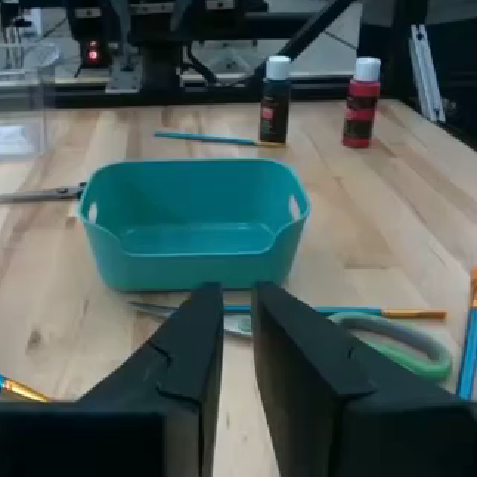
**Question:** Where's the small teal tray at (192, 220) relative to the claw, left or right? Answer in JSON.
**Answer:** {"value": "left"}

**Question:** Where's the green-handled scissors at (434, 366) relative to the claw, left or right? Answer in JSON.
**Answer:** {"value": "right"}

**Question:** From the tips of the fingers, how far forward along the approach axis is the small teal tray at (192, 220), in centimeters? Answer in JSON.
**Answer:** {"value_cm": 27.8}

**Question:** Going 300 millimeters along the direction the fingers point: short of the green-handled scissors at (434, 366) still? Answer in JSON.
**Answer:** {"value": false}

